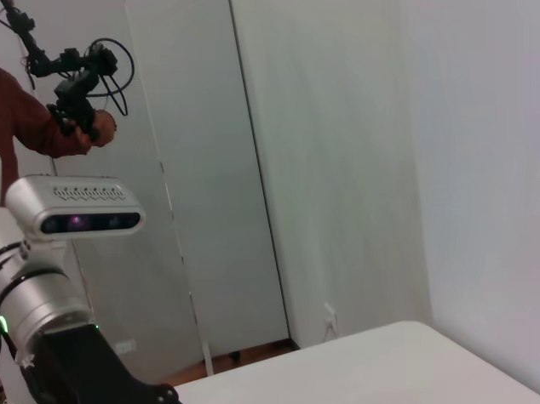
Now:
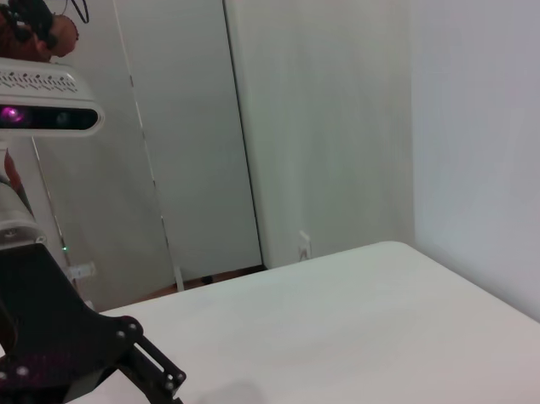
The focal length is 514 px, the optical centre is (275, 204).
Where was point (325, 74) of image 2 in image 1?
[341, 157]
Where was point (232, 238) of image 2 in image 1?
[259, 312]
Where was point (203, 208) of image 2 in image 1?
[230, 283]
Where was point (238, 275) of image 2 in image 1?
[266, 349]
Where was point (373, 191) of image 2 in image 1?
[393, 266]
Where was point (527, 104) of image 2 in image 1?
[518, 197]
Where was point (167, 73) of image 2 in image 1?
[194, 157]
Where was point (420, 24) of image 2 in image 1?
[420, 125]
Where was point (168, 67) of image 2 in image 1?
[195, 152]
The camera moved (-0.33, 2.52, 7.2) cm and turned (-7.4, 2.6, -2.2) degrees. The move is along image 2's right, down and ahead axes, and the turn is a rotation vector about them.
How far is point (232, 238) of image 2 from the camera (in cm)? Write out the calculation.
Same point in image 1: (259, 312)
Lens distortion: small
Without the rotation = (259, 312) rotated by (7.4, -2.6, 2.2) degrees = (233, 243)
Parallax in y = 243 − 238 = 5 px, too small to triangulate
Depth by eye ≈ 232.9 cm
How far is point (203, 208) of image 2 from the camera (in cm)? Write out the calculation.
Same point in image 1: (230, 283)
Lens distortion: small
Without the rotation = (230, 283) rotated by (7.4, -2.6, 2.2) degrees = (205, 214)
Parallax in y = 214 − 208 = 6 px, too small to triangulate
Depth by eye ≈ 224.7 cm
